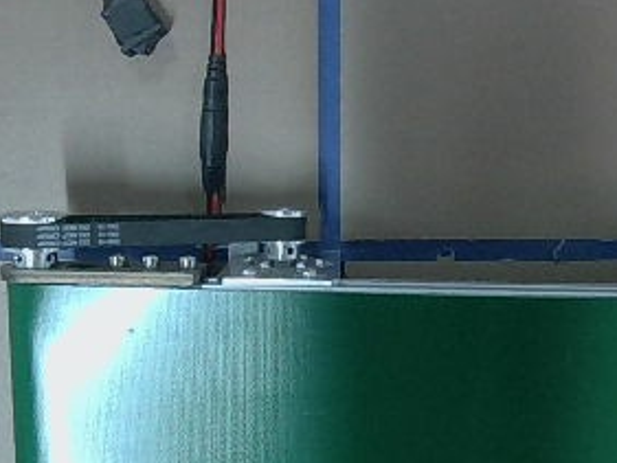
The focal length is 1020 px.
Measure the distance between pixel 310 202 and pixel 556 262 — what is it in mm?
117

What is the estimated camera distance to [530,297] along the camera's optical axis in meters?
0.40

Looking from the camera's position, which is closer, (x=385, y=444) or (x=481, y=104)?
(x=385, y=444)

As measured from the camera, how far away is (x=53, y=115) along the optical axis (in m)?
0.47

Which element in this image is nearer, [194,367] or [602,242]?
[194,367]

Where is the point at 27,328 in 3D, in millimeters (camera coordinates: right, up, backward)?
(-114, -39, -409)

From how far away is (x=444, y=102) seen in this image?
1.527 feet

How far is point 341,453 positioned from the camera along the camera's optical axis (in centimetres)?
41.2

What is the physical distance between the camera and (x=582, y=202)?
47.0 centimetres

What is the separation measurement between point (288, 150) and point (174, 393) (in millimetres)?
127

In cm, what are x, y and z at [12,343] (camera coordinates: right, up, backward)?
(-12.1, -4.6, -41.3)

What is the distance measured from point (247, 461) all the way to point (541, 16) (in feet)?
0.77

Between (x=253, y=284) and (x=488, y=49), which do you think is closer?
(x=253, y=284)

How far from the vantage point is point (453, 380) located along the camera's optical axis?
0.41 m

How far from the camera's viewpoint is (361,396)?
1.342 ft

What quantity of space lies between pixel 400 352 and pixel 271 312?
0.178 feet

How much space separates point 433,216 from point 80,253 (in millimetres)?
161

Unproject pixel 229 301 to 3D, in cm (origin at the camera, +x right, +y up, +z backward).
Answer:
(-3.2, -2.8, -40.6)

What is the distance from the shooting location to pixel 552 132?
466 mm

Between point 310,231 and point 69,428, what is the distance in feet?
0.47

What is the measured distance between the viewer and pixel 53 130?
470 mm
